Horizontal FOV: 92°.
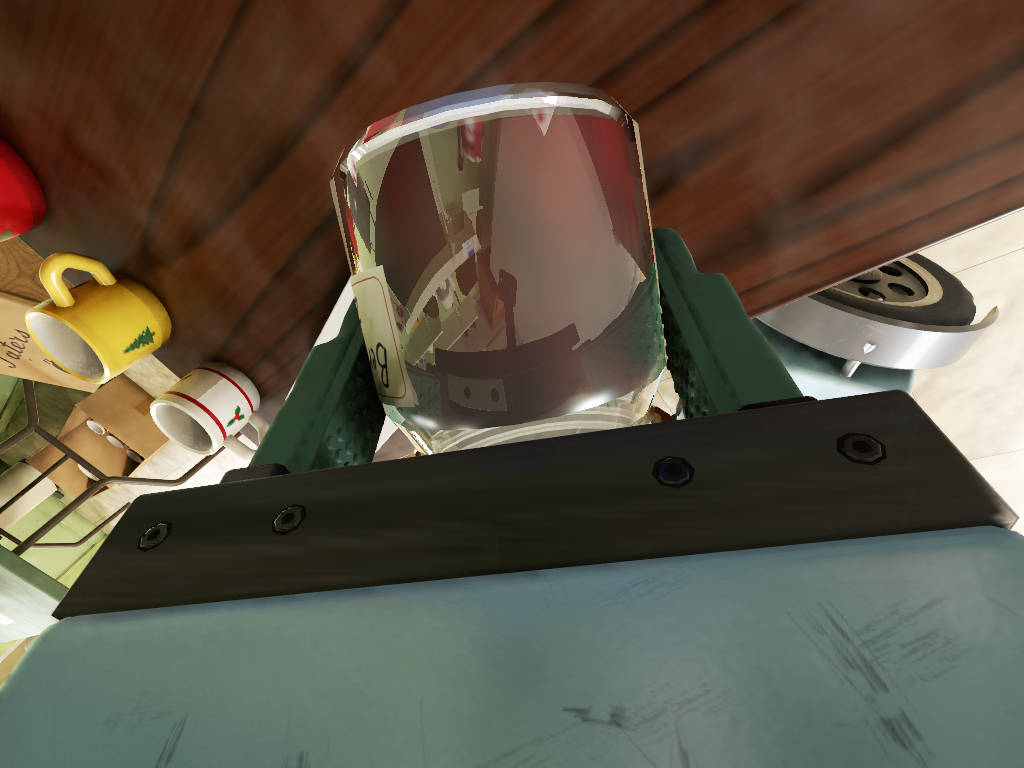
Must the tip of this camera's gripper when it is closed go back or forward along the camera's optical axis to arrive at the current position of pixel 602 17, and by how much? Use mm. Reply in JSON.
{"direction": "forward", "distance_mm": 31}

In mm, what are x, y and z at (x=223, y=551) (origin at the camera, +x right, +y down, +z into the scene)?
(-38, 22, 65)

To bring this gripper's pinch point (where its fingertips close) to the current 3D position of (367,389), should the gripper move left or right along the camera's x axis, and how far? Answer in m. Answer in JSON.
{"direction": "left", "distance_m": 0.037}

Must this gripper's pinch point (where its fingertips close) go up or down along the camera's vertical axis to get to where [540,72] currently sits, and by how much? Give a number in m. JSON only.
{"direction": "up", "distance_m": 0.095}

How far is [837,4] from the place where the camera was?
161mm

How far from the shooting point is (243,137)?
10.09 inches

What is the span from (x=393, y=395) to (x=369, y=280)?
0.025m

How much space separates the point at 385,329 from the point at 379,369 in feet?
0.039

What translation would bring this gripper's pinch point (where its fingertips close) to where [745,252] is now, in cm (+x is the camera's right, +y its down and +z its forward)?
(10.1, -2.8, 6.6)

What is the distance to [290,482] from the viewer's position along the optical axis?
72 millimetres

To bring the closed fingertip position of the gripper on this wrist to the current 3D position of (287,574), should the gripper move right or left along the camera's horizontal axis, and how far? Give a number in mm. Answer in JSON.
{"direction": "left", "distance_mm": 28}

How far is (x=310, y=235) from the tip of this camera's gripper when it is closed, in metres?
0.184

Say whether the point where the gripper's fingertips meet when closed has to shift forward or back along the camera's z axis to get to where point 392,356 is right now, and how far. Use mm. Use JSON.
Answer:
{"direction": "back", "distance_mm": 43}

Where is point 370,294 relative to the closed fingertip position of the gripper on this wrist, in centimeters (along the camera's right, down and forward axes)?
(-3.1, 1.0, -4.4)

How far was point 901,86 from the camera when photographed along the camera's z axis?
0.552 feet

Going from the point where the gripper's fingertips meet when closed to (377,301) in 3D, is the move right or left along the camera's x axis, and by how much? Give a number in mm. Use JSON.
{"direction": "left", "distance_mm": 29}

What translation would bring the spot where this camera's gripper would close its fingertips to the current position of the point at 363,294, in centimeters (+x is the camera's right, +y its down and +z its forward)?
(-3.4, 1.0, -4.1)

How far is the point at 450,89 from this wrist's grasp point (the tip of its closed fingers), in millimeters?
118

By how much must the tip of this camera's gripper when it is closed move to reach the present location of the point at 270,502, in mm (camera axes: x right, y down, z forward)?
(-35, 46, -80)
